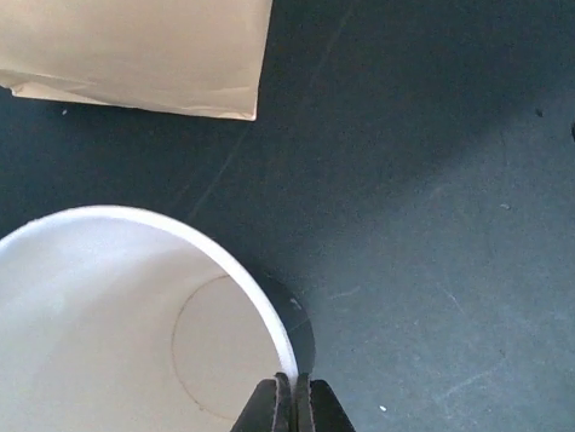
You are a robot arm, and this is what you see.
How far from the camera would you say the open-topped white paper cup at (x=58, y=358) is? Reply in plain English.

The camera sees the open-topped white paper cup at (x=58, y=358) at a depth of 5.6 inches.

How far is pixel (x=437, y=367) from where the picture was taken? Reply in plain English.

The range from the camera to pixel (x=437, y=367) is 8.3 inches.

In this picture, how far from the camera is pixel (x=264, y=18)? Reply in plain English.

The range from the camera to pixel (x=264, y=18) is 5.0 inches.

